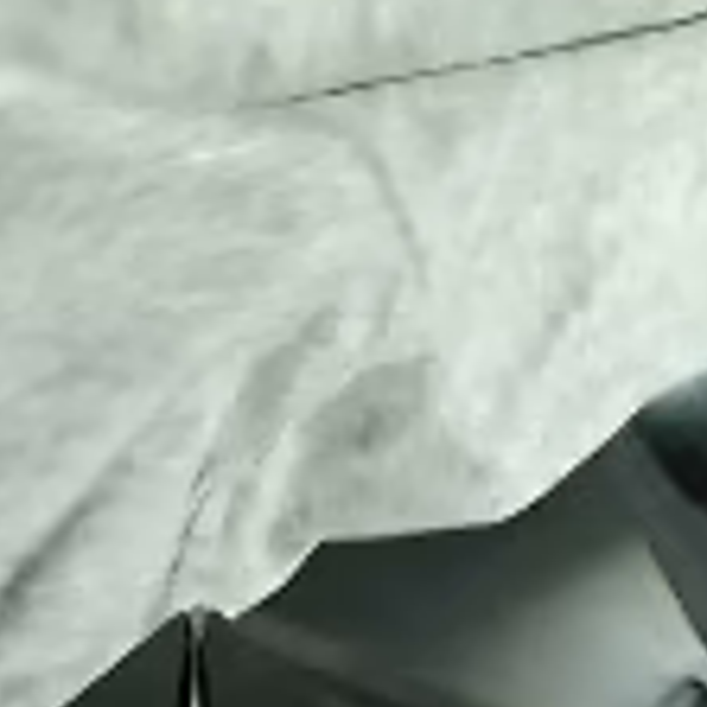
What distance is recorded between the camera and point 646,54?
1.169 feet

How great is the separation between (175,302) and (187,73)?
0.044m

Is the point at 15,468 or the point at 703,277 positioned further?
the point at 703,277

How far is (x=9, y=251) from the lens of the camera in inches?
10.31

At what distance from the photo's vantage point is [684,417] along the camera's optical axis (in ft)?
1.468

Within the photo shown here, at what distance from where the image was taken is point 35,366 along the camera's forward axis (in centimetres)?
27.5

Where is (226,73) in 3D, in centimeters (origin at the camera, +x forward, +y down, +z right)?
(28.0, -5.1, -2.3)

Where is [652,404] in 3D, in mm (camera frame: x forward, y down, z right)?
(432, 14, 82)

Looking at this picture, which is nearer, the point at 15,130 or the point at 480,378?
the point at 15,130

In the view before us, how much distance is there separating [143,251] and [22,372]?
3.2 centimetres

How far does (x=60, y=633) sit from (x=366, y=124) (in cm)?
12.0

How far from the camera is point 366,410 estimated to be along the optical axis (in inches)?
13.47

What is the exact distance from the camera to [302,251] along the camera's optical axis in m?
0.309

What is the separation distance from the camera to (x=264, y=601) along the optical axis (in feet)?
1.151

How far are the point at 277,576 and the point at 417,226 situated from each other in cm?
8.6

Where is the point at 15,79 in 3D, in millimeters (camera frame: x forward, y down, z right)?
(251, -45, -55)

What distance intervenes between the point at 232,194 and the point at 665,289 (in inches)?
5.90

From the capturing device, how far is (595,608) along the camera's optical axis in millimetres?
461

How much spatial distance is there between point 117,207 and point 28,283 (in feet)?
0.070

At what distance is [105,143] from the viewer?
26.7 cm
